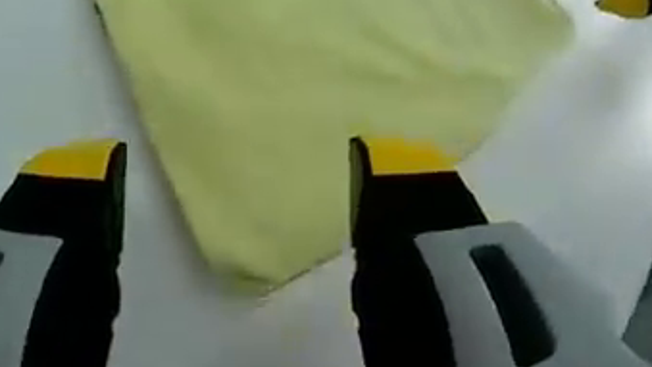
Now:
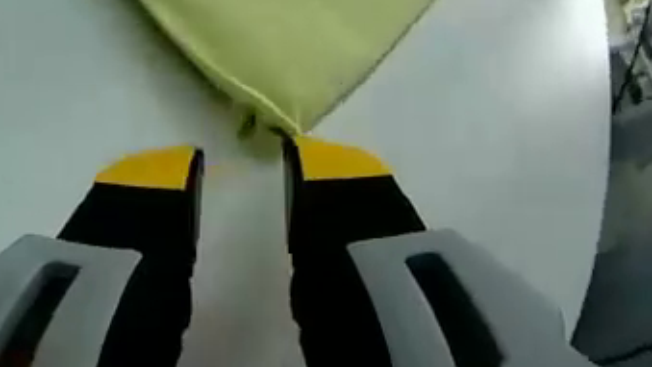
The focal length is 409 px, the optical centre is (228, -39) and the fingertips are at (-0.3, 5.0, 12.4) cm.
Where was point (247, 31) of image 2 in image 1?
[265, 201]
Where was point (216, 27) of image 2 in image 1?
[229, 196]
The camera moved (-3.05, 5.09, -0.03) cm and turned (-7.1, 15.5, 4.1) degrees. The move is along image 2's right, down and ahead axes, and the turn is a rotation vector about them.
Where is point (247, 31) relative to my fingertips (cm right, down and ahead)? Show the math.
In image 1: (265, 201)
Lens distortion: too large to triangulate
Estimated depth ≈ 16.0 cm
Right of the camera = (x - centre x) × depth / focal length = (247 - 228) × 16.0 / 409 = 0.7 cm
Down from the camera = (y - centre y) × depth / focal length = (31 - (-39)) × 16.0 / 409 = 2.7 cm
Offset = (right, down, depth) - fingertips = (0.7, 2.7, 16.0) - (-0.3, 5.0, 12.4) = (1.0, -2.3, 3.6) cm
If I closed now, would that point be between the fingertips? no
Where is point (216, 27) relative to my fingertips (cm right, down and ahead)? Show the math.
In image 1: (229, 196)
Lens distortion: too large to triangulate
Estimated depth ≈ 15.7 cm
Right of the camera = (x - centre x) × depth / focal length = (216 - 228) × 15.7 / 409 = -0.5 cm
Down from the camera = (y - centre y) × depth / focal length = (27 - (-39)) × 15.7 / 409 = 2.5 cm
Offset = (right, down, depth) - fingertips = (-0.5, 2.5, 15.7) - (-0.3, 5.0, 12.4) = (-0.2, -2.5, 3.3) cm
If I closed now, would that point be between the fingertips? no
